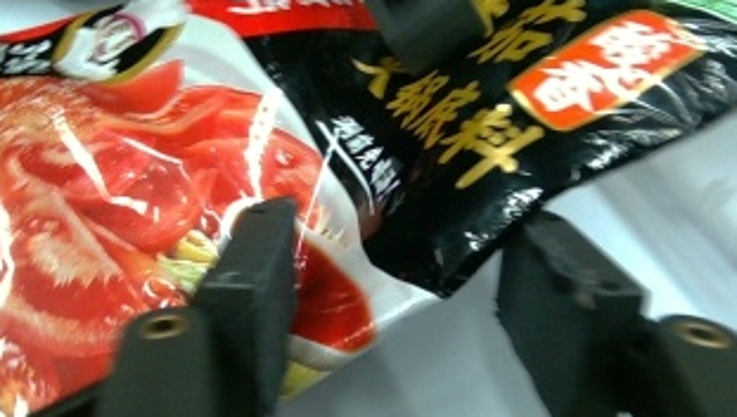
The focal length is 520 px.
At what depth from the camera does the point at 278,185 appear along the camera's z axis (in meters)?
0.098

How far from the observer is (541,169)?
8.6 centimetres

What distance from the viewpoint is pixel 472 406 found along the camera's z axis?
132mm

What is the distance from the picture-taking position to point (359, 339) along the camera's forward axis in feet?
0.293

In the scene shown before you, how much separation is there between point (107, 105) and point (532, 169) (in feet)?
0.275

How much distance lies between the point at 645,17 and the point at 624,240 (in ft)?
0.344

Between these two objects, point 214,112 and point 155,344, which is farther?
point 214,112

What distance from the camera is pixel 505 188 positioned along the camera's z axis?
3.42 inches

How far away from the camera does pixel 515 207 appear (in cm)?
8.5

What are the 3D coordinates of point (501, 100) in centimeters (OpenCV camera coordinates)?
(2.5, -2.0, 9.6)

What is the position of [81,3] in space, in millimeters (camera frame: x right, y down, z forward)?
(-125, -90, 217)

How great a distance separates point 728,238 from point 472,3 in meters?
0.130

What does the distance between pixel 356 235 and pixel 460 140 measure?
0.027 metres

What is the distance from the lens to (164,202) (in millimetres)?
91

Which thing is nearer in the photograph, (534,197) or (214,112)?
(534,197)

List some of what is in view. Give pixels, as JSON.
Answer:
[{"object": "tomato packet", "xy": [58, 212]}]

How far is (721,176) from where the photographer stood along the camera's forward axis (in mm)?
182

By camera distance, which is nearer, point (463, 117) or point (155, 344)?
point (155, 344)
